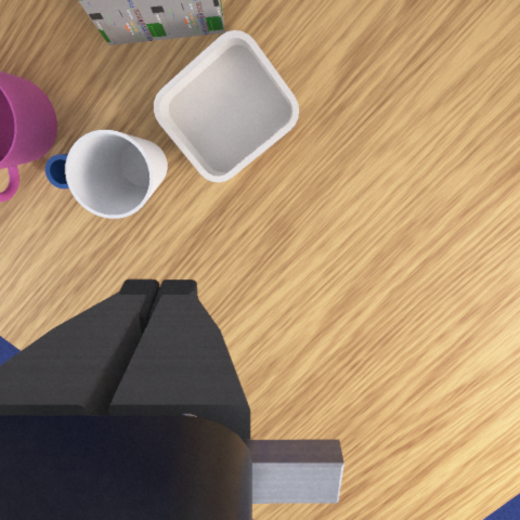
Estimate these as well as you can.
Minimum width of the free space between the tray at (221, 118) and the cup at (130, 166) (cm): 2.0
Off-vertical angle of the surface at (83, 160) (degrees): 6
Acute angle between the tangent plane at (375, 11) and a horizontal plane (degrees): 0
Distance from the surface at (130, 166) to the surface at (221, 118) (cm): 11.7
